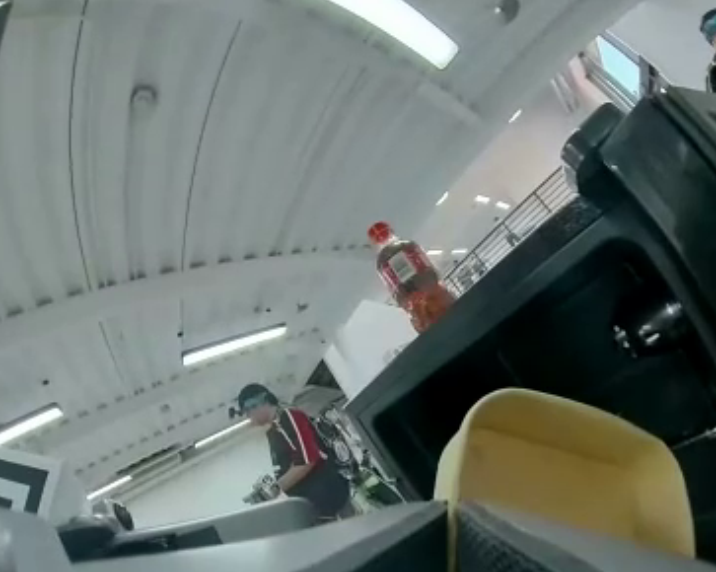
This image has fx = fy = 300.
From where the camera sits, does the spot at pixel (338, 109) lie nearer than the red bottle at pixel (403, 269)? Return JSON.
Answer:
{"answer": false}
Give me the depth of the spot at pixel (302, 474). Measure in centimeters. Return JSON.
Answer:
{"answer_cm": 144}
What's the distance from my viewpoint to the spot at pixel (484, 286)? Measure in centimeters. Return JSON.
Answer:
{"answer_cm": 20}
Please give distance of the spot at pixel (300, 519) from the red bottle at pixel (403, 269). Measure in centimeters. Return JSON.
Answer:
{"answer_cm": 26}
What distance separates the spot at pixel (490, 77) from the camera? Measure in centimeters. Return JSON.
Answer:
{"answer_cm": 222}
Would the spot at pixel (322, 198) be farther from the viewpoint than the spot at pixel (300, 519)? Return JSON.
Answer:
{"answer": true}
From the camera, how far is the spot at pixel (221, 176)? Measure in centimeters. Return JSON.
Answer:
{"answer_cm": 198}
